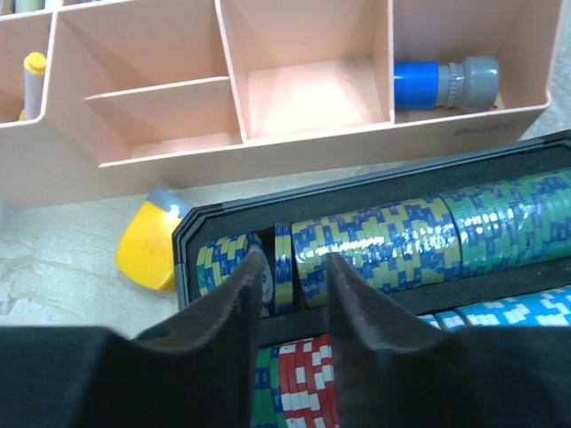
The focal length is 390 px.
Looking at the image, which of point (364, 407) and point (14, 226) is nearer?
point (364, 407)

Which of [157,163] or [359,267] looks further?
[157,163]

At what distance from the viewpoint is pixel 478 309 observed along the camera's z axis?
0.150 meters

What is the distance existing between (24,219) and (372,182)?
0.225 meters

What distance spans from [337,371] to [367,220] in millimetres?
72

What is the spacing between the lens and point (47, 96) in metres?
0.175

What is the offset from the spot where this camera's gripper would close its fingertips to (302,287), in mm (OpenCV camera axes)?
(4, 13, 13)

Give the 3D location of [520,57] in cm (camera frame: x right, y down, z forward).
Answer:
(12.9, -8.6, 20.8)

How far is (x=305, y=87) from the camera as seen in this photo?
23.5cm

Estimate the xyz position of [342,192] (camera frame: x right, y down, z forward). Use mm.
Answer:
(27, -10, 181)

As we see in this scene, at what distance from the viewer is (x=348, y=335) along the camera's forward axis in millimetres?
85

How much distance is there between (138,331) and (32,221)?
0.349 feet

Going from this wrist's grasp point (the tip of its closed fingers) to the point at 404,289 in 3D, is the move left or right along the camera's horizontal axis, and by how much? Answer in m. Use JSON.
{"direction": "right", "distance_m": 0.047}

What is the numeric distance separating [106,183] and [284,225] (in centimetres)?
12.4

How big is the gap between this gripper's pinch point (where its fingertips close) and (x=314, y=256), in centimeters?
1.2

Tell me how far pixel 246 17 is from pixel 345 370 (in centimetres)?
18.0

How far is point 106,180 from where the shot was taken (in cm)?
23.0

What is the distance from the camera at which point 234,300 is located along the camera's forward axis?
0.310 feet

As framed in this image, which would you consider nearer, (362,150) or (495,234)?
(495,234)

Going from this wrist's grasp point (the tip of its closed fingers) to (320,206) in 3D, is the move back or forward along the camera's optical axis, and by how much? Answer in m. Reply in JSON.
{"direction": "forward", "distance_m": 0.030}

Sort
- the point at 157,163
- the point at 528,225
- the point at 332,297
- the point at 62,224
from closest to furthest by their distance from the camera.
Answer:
the point at 332,297 → the point at 528,225 → the point at 157,163 → the point at 62,224

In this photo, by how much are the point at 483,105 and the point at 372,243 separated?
4.94 inches

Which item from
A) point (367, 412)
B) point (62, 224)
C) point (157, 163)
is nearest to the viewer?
point (367, 412)

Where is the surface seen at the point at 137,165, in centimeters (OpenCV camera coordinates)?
(-8.1, -2.7, 21.6)

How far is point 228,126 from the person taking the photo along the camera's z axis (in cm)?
23.7

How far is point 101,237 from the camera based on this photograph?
0.246m

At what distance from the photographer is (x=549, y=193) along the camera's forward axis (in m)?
0.156
